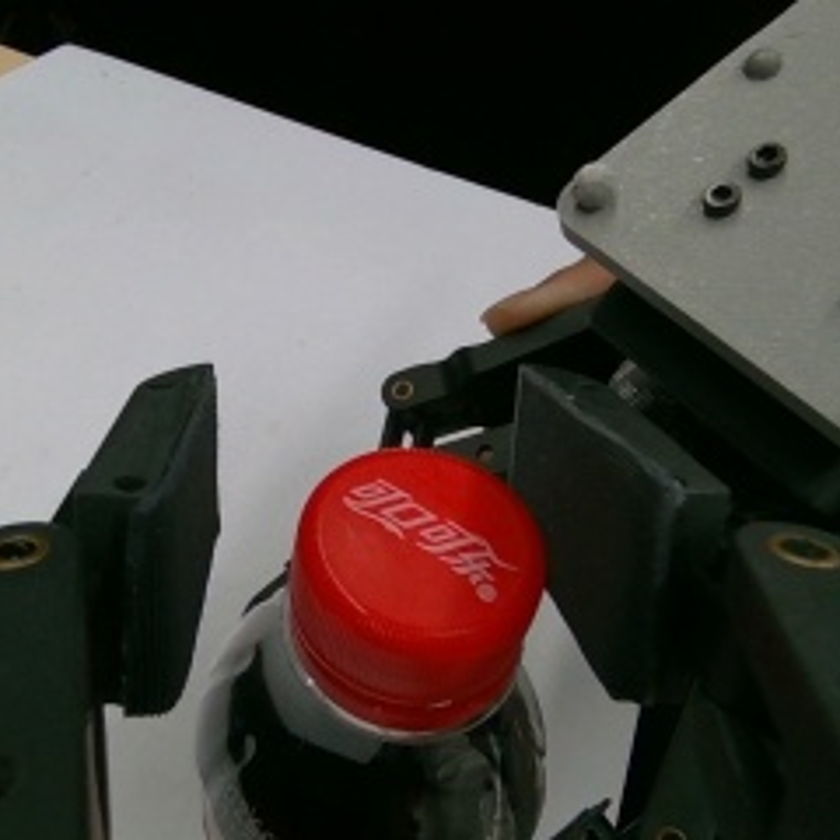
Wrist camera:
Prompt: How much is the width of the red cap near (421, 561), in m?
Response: My estimate is 0.028m.

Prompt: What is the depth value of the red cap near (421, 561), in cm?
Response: 8.8cm.

